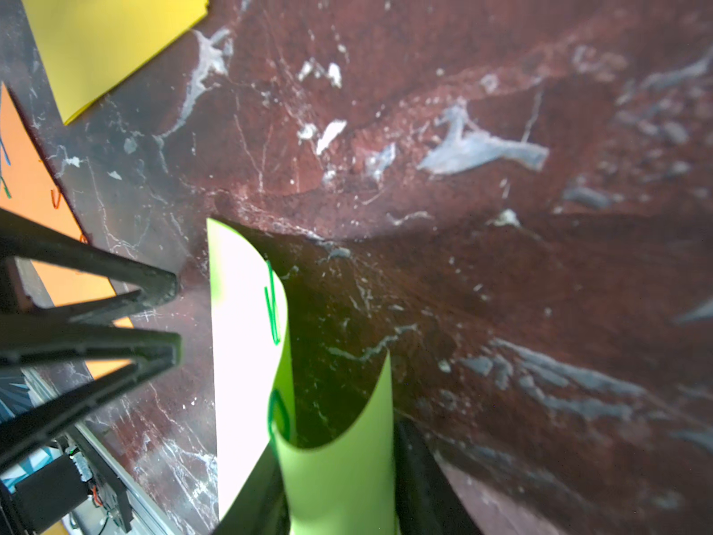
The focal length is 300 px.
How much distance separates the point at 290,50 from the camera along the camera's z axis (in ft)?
0.28

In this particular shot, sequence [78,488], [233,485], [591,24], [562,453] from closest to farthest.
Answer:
1. [591,24]
2. [562,453]
3. [233,485]
4. [78,488]

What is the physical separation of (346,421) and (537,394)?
67 mm

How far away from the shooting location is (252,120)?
0.10 metres

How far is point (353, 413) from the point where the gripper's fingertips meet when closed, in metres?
0.02

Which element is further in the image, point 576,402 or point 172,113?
point 172,113

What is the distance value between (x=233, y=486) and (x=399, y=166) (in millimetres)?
196

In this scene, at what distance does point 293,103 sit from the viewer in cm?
8.9

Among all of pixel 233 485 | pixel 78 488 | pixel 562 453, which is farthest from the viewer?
pixel 78 488

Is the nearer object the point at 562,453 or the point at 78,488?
the point at 562,453

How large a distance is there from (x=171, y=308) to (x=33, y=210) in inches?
7.68

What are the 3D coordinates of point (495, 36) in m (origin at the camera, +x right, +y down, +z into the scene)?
(0.028, -0.043, 0.061)

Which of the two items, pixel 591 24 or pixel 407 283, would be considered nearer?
pixel 591 24

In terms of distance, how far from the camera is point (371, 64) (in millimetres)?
75

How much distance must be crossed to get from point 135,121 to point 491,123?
0.15 metres

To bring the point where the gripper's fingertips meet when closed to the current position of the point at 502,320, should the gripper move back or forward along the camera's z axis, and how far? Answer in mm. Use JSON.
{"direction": "back", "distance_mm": 20}

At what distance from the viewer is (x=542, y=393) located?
0.08m

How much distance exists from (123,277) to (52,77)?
12.7 cm

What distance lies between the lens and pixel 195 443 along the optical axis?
19.9cm

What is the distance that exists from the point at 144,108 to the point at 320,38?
3.80 inches

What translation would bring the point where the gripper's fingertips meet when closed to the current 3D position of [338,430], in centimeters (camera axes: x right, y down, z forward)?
(-0.3, 1.0, 2.3)

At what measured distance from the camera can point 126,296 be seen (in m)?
0.14

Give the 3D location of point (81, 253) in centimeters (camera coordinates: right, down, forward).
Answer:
(-11.8, -0.5, 12.3)

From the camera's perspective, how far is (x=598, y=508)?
0.253 feet

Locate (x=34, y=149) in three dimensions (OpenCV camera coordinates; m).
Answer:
(-0.229, -0.078, 0.201)

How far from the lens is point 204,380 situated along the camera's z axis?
167 millimetres

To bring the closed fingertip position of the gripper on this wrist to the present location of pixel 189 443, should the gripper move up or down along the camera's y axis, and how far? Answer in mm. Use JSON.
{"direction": "down", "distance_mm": 64}
